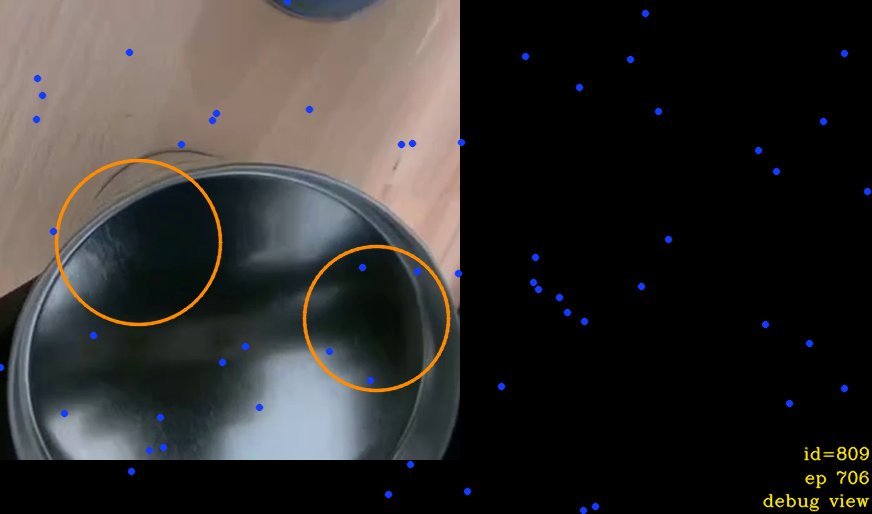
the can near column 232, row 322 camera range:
8 cm
